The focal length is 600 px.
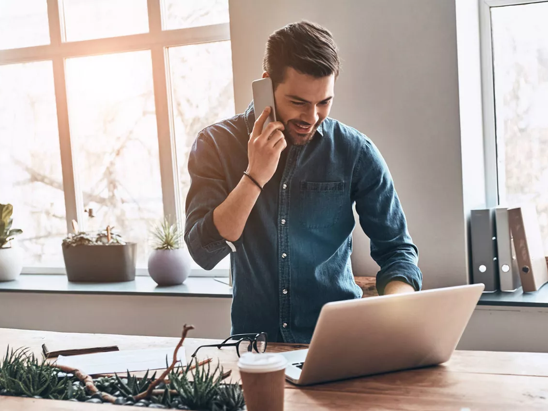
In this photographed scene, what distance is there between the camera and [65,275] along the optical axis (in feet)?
12.0

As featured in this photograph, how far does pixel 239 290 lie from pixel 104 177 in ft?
6.69

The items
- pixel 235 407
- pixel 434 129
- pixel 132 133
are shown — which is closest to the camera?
pixel 235 407

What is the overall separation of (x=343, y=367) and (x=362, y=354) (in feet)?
0.16

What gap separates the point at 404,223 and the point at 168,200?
189cm

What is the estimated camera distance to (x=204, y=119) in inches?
131

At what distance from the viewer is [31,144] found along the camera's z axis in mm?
3765

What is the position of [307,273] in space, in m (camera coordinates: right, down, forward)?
(0.10, 0.20, 1.75)

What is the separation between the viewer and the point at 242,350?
1.52 m

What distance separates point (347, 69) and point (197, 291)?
1264 millimetres

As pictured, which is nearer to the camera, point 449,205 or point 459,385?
point 459,385

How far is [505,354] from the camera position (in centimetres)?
141

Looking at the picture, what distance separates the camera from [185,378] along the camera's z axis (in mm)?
1187

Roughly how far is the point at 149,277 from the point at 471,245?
5.86ft

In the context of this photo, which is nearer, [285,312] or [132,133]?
[285,312]

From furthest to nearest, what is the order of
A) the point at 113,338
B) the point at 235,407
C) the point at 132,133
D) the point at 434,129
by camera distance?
1. the point at 132,133
2. the point at 434,129
3. the point at 113,338
4. the point at 235,407

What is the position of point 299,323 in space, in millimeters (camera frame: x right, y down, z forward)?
(74, 341, 1745)

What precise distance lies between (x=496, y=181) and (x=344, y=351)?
196cm

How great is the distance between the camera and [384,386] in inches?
47.9

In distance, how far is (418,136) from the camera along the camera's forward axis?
256cm

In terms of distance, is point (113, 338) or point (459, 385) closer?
point (459, 385)

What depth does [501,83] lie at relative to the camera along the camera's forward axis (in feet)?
9.35

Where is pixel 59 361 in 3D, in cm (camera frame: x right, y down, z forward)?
(-52, 38, 146)
